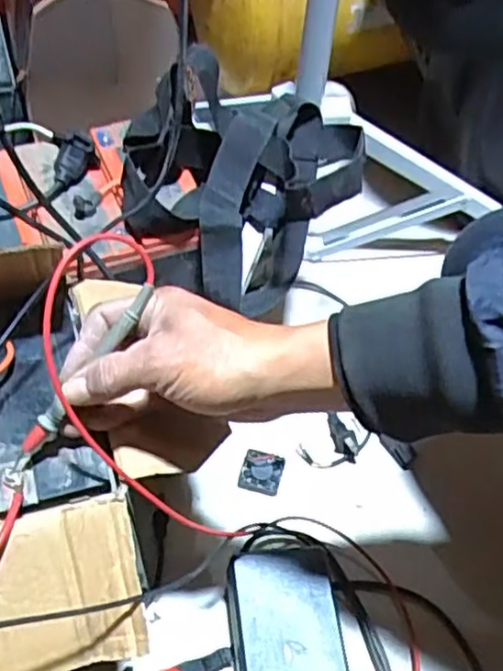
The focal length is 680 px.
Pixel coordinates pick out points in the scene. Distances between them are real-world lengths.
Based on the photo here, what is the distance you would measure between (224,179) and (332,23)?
326 mm

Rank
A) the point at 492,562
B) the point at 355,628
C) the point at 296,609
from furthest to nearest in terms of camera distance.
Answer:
1. the point at 492,562
2. the point at 355,628
3. the point at 296,609

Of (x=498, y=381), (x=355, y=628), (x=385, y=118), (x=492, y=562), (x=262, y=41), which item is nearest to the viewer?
(x=498, y=381)

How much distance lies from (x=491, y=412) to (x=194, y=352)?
0.159 metres

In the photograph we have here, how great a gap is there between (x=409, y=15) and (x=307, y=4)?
0.498ft

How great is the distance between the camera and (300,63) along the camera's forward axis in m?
0.851

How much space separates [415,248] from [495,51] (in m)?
0.240

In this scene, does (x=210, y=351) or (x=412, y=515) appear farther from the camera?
(x=412, y=515)

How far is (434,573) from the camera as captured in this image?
0.612m

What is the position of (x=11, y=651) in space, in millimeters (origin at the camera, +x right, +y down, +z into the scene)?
(-142, 186, 381)

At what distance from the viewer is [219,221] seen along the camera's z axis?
60.2 cm

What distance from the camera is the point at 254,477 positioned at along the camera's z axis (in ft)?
2.083

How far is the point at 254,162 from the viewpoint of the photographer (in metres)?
0.638

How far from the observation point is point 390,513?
2.070 feet

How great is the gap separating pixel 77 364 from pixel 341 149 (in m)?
0.358

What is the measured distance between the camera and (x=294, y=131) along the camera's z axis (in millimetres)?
645

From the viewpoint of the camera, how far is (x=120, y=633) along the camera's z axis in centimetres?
38.8

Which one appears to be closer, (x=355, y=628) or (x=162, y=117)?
(x=355, y=628)

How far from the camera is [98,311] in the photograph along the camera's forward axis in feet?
1.365

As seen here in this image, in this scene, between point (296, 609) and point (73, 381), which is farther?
point (296, 609)

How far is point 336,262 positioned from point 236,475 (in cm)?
31.7

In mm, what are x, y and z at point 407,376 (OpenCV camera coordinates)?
(79, 22, 350)

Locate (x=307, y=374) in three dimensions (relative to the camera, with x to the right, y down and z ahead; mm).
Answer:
(30, 22, 371)
